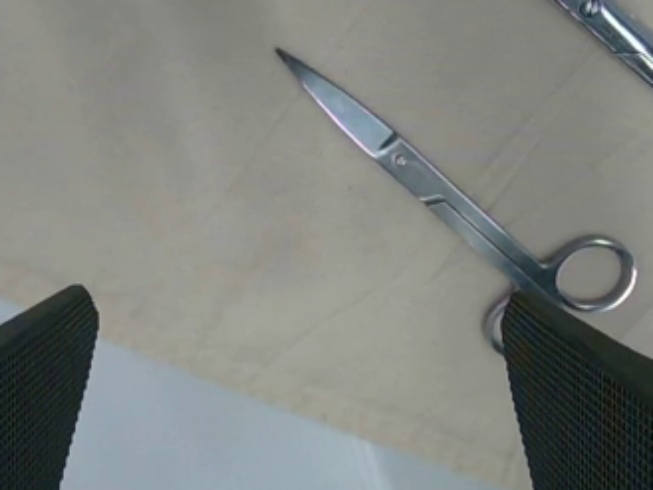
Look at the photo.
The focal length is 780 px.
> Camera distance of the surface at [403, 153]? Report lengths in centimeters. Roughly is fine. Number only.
23
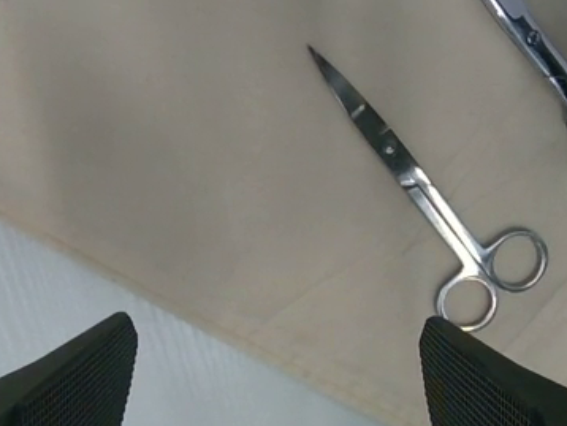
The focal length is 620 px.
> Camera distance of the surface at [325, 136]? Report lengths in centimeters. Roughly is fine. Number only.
23
